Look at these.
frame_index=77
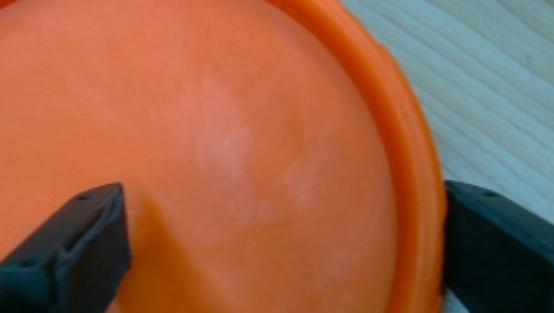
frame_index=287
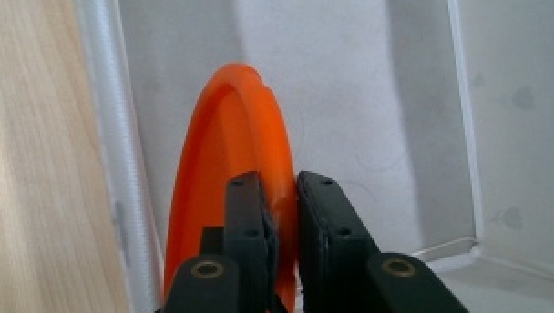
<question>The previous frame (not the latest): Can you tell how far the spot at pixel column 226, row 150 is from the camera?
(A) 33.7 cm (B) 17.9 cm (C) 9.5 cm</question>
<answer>(C) 9.5 cm</answer>
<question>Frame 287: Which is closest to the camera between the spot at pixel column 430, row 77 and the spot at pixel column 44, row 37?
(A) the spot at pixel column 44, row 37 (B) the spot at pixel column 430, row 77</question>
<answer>(A) the spot at pixel column 44, row 37</answer>
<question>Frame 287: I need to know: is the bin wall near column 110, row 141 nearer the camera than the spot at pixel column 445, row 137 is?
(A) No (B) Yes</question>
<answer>(B) Yes</answer>
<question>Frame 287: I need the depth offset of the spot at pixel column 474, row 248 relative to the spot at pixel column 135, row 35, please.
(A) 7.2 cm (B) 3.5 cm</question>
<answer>(A) 7.2 cm</answer>
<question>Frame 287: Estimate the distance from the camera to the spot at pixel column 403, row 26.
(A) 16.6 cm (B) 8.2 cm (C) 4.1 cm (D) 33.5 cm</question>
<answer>(D) 33.5 cm</answer>
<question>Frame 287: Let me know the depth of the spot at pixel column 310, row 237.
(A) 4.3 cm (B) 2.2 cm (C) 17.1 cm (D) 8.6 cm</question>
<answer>(D) 8.6 cm</answer>
